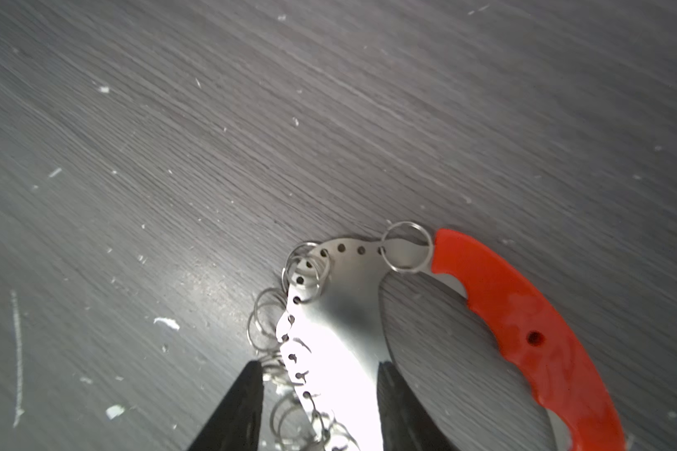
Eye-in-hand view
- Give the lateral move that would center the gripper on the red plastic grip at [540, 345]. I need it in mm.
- 94 mm right.
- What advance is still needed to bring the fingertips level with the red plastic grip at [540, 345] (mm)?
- 22 mm.
